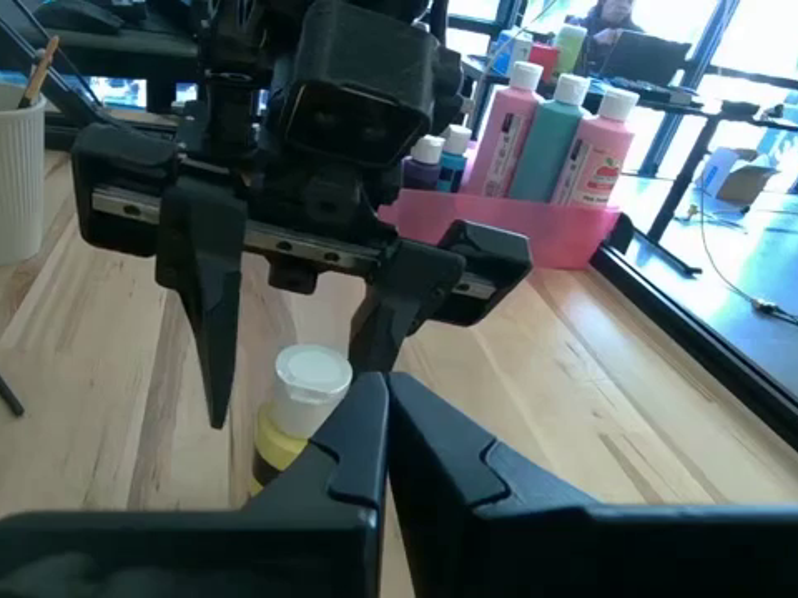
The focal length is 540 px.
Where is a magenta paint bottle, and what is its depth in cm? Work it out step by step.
Pixel: (517, 102)
Opposite edges: (485, 123), (525, 138)
Size in the image = sqrt((525 - 485)^2 + (138 - 123)^2) = 43 px
True size: about 4.3 cm
Distance = focal length * true size / size in the image = 540 * 4.3 / 43 = 54.0 cm
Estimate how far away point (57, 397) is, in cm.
28.2
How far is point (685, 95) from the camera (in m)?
2.388
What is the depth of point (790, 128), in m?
2.383
